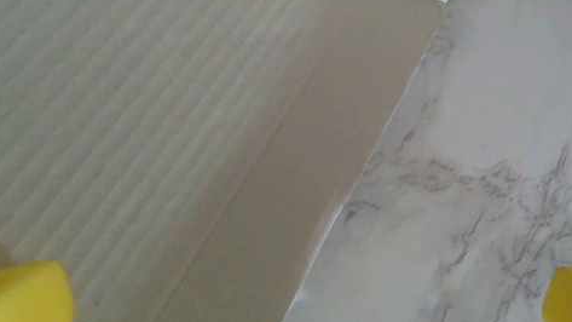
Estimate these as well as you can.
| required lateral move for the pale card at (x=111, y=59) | Left |
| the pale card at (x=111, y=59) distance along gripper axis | 31 millimetres |
